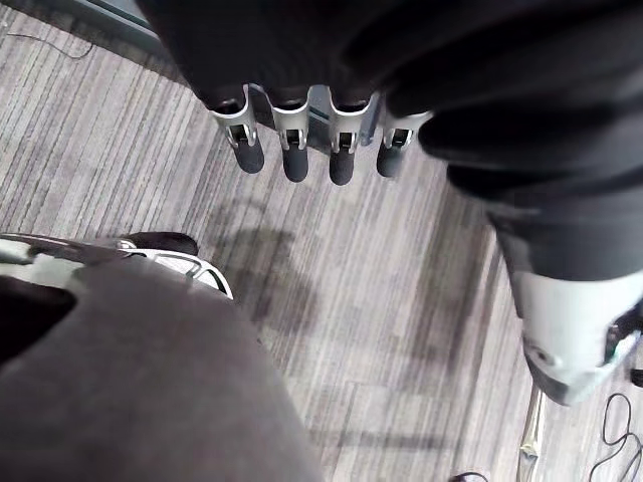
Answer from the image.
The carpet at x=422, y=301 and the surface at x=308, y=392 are 0.320 meters apart.
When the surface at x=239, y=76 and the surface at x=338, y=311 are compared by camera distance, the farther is the surface at x=338, y=311.
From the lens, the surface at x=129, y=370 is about 0.103 meters away.
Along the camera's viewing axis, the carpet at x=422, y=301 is 0.706 meters out.
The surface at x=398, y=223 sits 0.686 meters from the camera.
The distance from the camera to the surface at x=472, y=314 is 0.753 meters.
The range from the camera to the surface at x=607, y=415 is 0.931 meters.
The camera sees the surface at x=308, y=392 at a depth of 0.627 meters.
